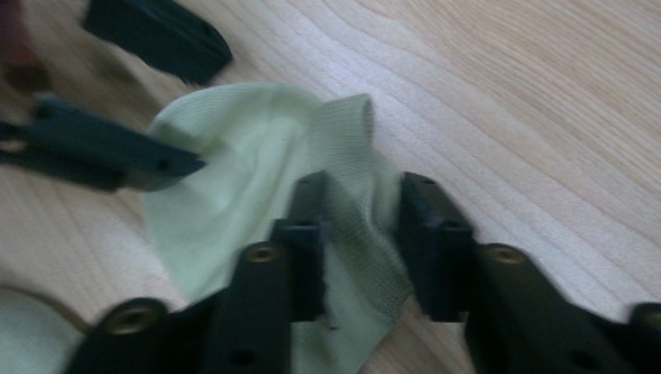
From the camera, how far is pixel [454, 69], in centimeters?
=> 12.5cm
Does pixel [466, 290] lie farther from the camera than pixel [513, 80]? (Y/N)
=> N
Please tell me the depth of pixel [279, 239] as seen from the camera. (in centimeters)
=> 7.4cm
